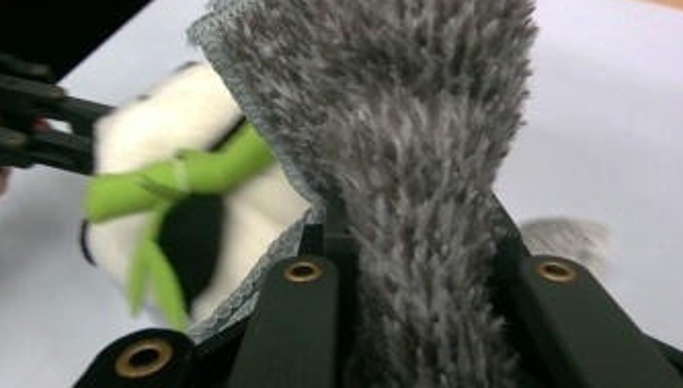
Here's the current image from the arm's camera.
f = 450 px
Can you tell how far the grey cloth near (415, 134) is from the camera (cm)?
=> 7.8 cm
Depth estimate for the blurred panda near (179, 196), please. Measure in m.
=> 0.189 m
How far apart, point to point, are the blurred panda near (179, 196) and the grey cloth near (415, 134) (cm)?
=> 13.8 cm
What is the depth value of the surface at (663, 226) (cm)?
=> 21.2 cm
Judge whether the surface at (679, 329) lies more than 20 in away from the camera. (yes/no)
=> no
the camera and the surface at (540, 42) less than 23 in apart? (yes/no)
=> yes
